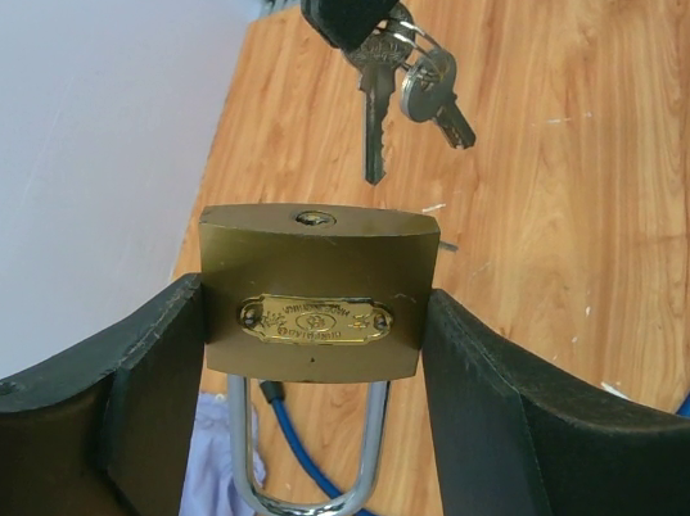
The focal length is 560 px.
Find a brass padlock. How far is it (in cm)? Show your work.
Pixel: (319, 270)
Endpoints: (204, 293), (429, 293)
Apparent size = 429 - 204 = 225 px
True size ~ 5.3 cm
Distance from the camera = focal length * true size / apparent size = 560 * 5.3 / 225 = 13.2 cm
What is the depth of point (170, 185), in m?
0.821
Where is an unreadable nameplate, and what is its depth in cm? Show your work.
Pixel: (300, 321)
Endpoints: (239, 318), (390, 324)
Apparent size = sqrt((390 - 239)**2 + (324 - 318)**2) = 151 px
True size ~ 3.6 cm
Distance from the camera = focal length * true size / apparent size = 560 * 3.6 / 151 = 13.4 cm
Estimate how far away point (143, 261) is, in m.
0.782
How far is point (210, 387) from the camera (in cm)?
67.9
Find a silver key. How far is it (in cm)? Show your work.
Pixel: (428, 98)
Endpoints: (402, 111), (455, 96)
Apparent size = sqrt((455 - 402)**2 + (111 - 96)**2) = 55 px
True size ~ 1.5 cm
Distance from the camera = focal length * true size / apparent size = 560 * 1.5 / 55 = 15.3 cm
